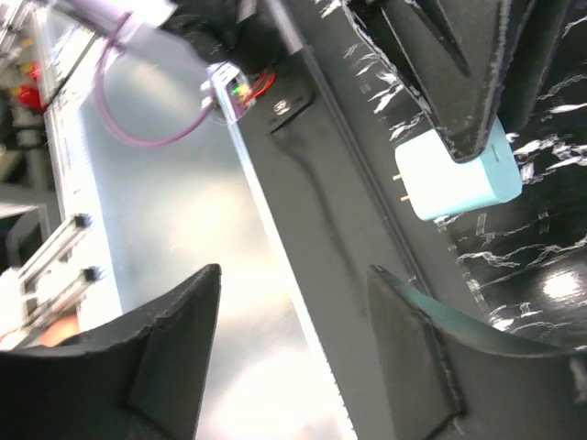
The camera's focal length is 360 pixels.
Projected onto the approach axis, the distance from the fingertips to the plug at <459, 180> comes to 35 millimetres.
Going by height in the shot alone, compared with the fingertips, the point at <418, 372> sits lower.
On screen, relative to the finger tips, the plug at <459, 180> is higher.
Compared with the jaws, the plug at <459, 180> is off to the right.
